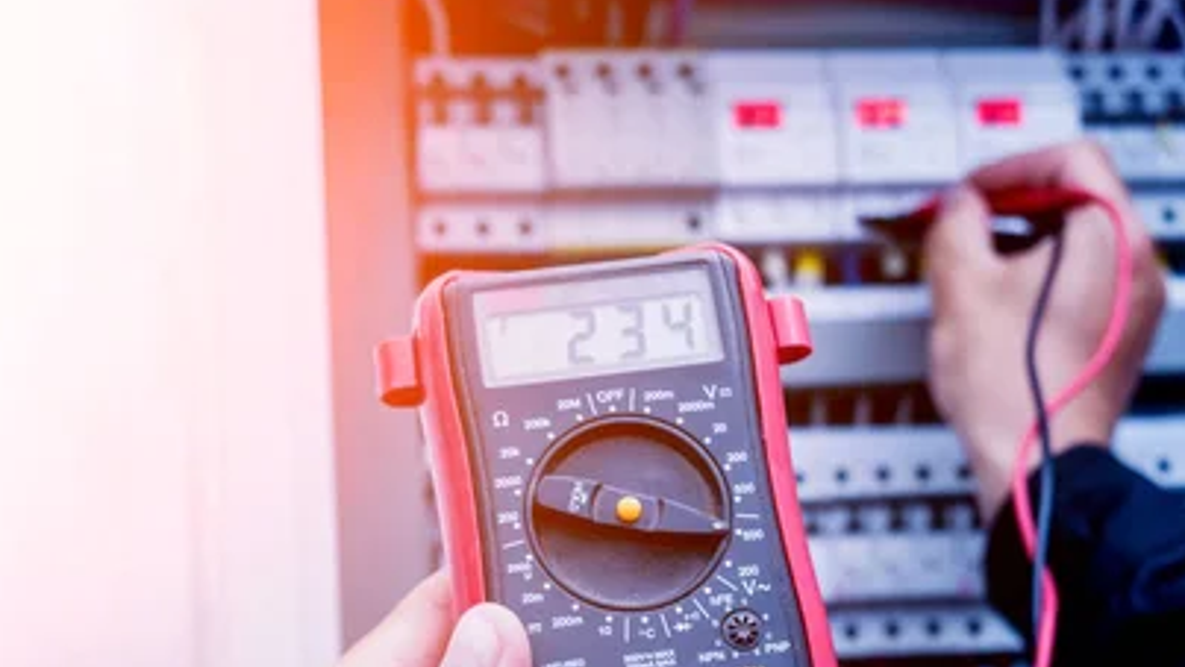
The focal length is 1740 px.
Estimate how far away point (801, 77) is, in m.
0.519
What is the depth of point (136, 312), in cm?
39.7
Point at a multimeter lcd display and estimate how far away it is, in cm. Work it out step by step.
Location: (598, 327)
Edges: (477, 339), (715, 315)
Apparent size = √((715 − 477)² + (339 − 315)²) = 239 px
True size ≈ 5.2 cm
Depth = focal length × true size ÷ apparent size = 1740 × 5.2 ÷ 239 = 37.9 cm
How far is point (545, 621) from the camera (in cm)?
36.1
